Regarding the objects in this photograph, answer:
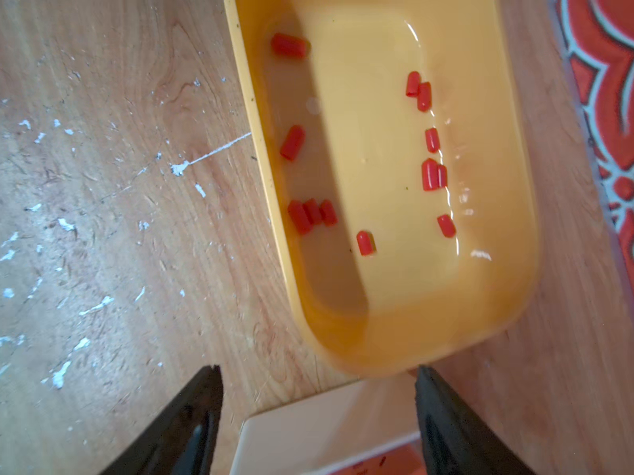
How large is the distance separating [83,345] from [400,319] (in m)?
0.220

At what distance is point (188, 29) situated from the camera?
0.631 ft

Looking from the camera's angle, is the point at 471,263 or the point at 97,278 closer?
the point at 97,278

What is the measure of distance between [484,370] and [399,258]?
0.128 m

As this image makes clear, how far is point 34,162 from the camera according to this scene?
0.574 ft

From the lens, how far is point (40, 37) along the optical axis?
176 millimetres

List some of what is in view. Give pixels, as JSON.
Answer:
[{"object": "box", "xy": [519, 287]}]

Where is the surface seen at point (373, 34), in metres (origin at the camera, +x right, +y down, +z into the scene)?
(0.048, -0.161, 0.221)

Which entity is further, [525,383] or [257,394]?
[525,383]

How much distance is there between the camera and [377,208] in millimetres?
220

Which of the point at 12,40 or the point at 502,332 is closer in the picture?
the point at 12,40

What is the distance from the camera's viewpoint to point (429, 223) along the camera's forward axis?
23.0 centimetres

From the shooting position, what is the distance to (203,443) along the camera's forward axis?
86 millimetres

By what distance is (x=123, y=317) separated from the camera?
18.5 centimetres

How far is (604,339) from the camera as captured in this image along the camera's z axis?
0.269m

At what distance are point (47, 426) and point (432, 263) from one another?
293 mm

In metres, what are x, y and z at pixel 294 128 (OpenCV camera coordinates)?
(-0.017, -0.078, 0.204)

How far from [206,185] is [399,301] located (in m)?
0.173
